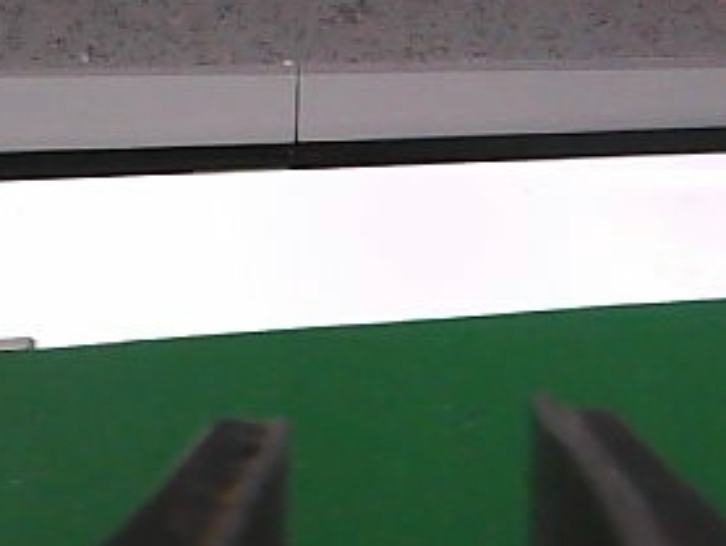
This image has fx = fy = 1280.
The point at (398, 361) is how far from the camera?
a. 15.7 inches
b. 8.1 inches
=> a.
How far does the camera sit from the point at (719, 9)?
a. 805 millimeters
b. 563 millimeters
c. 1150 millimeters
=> b.
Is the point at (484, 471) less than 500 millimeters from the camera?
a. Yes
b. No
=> a.
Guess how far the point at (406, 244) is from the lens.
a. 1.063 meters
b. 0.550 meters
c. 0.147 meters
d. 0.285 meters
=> b.
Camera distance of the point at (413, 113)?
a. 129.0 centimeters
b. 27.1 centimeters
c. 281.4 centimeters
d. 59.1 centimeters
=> d.
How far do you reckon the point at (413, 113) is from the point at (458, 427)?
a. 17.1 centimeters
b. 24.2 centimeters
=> b.
